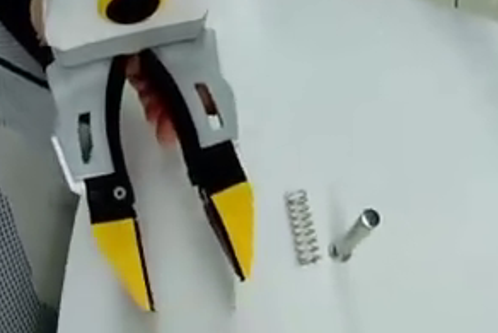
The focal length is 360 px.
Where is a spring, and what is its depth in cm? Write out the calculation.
Position in the image: (302, 227)
Edge pixels: (295, 192), (310, 264)
Size in pixels = √((310 − 295)² + (264 − 192)²) = 74 px
Physical size ≈ 5.2 cm
Distance from the camera = focal length × physical size ÷ size in pixels = 360 × 5.2 ÷ 74 = 25.3 cm
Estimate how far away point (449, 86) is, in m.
0.335
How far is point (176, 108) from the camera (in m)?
0.182
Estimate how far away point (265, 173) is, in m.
0.275
